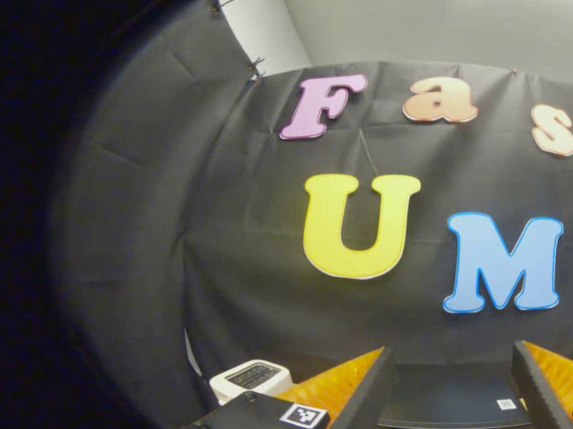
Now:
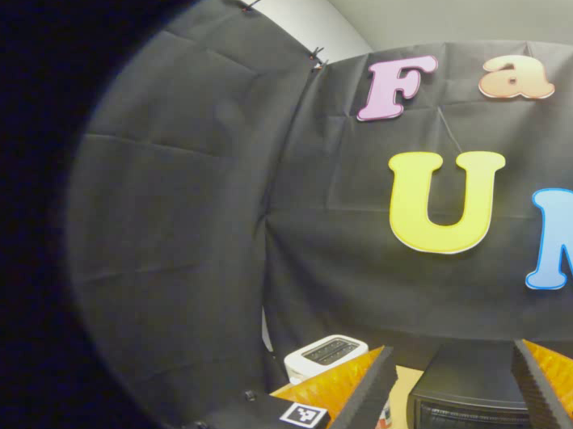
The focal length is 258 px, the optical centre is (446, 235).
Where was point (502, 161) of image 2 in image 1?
[417, 185]
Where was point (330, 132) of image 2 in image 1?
[252, 149]
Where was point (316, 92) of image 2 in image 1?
[246, 106]
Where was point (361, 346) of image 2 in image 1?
[282, 371]
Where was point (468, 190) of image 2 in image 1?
[382, 214]
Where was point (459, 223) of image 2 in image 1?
[373, 248]
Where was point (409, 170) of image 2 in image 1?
[324, 193]
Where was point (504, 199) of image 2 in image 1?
[419, 223]
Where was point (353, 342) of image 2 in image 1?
[274, 367]
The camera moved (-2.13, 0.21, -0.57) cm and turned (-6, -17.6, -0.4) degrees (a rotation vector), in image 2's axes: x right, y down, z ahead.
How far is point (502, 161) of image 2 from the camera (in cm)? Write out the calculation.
Match in image 1: (417, 185)
Lens distortion: too large to triangulate
Depth by eye ≈ 70.6 cm
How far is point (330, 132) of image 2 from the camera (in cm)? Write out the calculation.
Match in image 1: (252, 149)
Lens distortion: too large to triangulate
Depth by eye ≈ 84.2 cm
